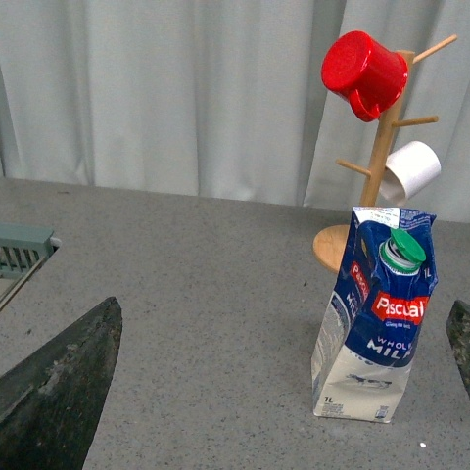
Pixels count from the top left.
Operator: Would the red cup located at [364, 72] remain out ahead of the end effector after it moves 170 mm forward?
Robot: yep
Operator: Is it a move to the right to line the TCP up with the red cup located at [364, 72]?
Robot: yep
